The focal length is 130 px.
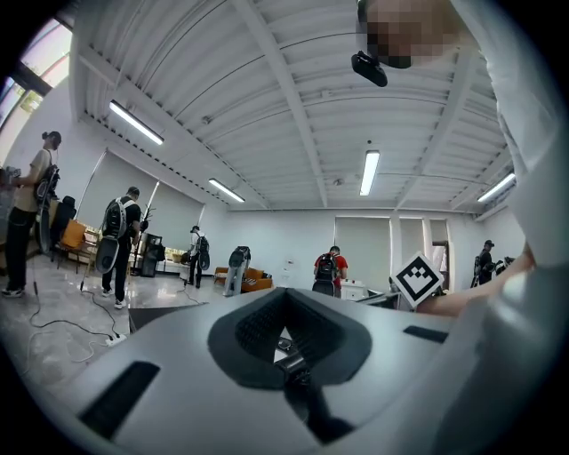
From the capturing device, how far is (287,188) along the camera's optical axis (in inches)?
129.54

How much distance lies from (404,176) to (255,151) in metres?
2.86

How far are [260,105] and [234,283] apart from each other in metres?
3.39

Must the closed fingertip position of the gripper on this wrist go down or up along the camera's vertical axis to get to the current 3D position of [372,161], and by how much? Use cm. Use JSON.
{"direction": "up", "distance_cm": 92.2}

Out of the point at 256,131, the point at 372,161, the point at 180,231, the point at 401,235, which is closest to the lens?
the point at 372,161

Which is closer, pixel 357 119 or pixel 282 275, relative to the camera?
pixel 357 119

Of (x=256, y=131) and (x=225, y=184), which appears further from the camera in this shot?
(x=225, y=184)

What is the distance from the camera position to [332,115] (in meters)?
1.34

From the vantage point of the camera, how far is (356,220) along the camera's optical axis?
3.46m

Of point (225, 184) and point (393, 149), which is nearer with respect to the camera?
point (393, 149)

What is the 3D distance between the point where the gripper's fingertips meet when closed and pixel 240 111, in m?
2.15

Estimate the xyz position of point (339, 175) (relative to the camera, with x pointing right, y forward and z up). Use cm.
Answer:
(108.2, 244.8, 98.0)

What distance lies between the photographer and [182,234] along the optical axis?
3684mm

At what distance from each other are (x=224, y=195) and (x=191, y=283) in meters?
2.89

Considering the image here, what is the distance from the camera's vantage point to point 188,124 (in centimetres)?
160.8

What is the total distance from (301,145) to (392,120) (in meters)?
1.34

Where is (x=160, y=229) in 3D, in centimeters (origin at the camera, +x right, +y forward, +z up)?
(-356.4, 306.9, -13.2)

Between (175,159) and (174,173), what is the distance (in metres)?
0.84

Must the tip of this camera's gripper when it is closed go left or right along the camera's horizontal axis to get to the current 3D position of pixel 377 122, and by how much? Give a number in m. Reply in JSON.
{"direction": "right", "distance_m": 1.179}

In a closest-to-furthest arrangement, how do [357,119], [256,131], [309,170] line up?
[357,119] → [256,131] → [309,170]

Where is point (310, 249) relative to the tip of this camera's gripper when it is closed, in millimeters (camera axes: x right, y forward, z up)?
(722, 3501, -610)

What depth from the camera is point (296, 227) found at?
3934 mm

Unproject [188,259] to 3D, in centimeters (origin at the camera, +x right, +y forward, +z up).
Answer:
(-289.8, 353.4, -103.6)

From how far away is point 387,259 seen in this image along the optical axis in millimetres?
2908

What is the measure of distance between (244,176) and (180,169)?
1.90 m

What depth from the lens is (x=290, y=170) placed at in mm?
2584

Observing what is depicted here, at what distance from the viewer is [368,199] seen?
3.11 metres
